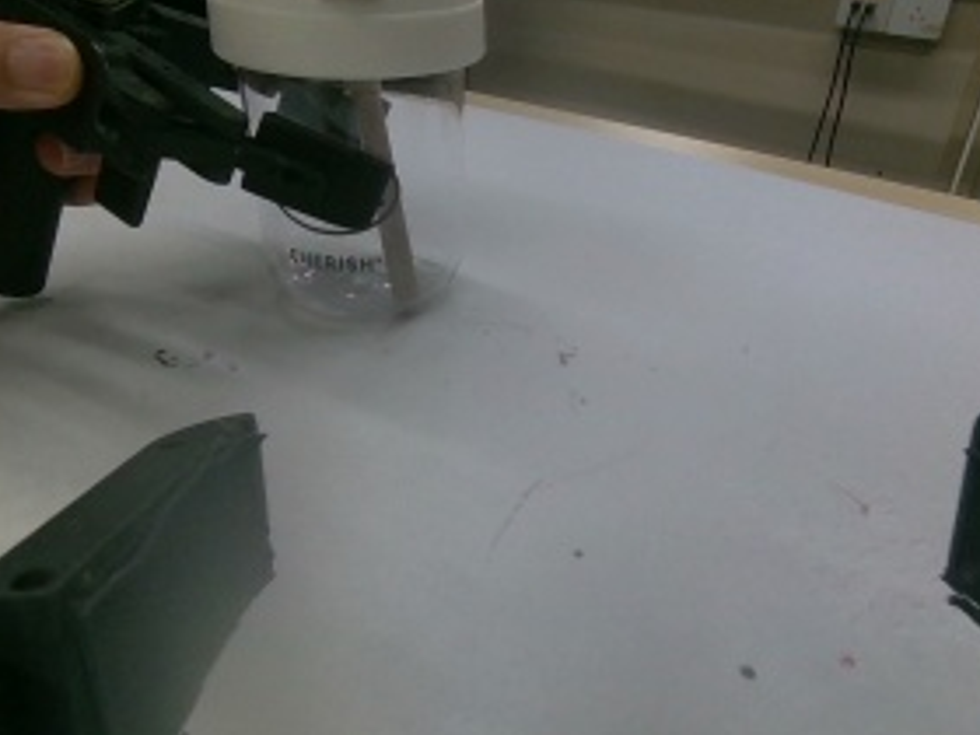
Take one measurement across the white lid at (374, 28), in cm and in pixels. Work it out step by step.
Actual span ≈ 7.6 cm
Opposite edges: (211, 28), (481, 28)
Span in pixels = 481 − 211 = 270 px
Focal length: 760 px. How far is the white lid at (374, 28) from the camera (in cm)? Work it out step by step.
Distance from the camera = focal length × actual span ÷ span in pixels = 760 × 7.6 ÷ 270 = 21.4 cm
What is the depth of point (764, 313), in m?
0.28
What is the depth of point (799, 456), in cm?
21.5
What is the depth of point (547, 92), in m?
1.62
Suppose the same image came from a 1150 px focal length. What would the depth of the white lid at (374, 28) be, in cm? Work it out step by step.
Distance from the camera = focal length × actual span ÷ span in pixels = 1150 × 7.6 ÷ 270 = 32.4 cm
